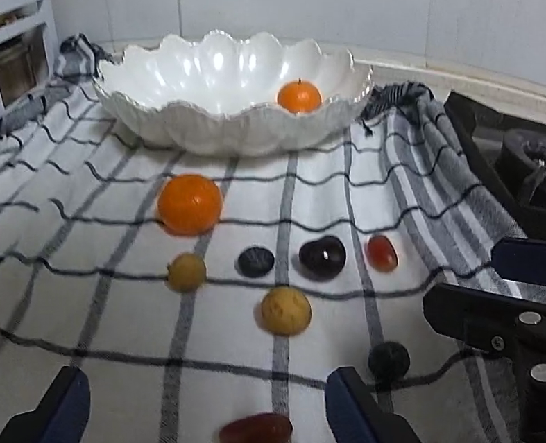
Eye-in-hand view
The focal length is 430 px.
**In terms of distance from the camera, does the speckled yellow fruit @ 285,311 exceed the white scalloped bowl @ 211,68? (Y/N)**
N

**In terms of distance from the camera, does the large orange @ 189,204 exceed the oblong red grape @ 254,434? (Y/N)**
Y

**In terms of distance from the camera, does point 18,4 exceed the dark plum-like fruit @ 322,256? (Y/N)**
Y

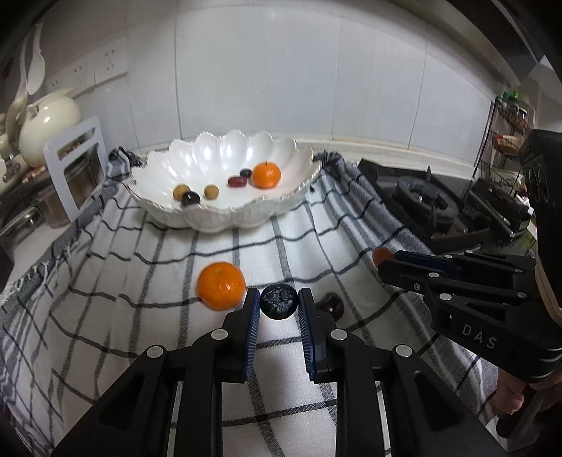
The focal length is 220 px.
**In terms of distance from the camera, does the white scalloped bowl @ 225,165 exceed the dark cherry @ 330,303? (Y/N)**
Y

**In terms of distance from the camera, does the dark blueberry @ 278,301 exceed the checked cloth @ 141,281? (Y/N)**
N

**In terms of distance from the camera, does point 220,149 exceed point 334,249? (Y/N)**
Y

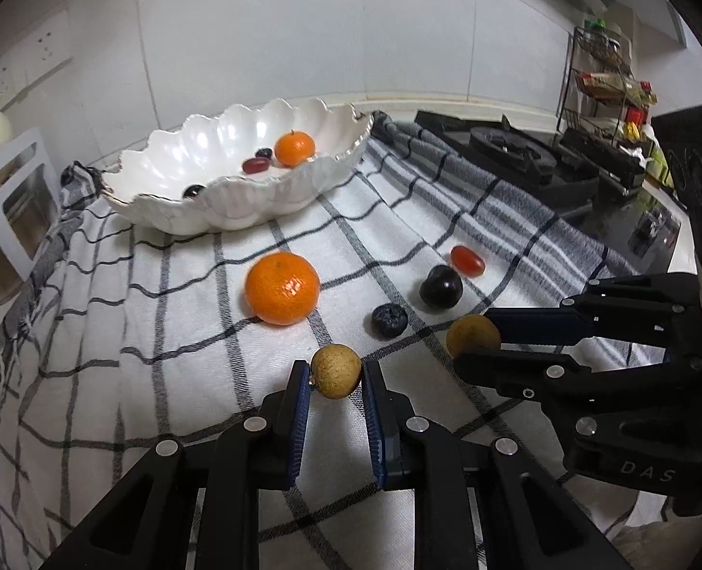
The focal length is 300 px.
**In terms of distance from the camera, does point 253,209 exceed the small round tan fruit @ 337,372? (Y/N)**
Y

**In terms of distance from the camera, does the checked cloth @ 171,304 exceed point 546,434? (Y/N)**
Y

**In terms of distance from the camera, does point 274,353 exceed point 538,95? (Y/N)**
N

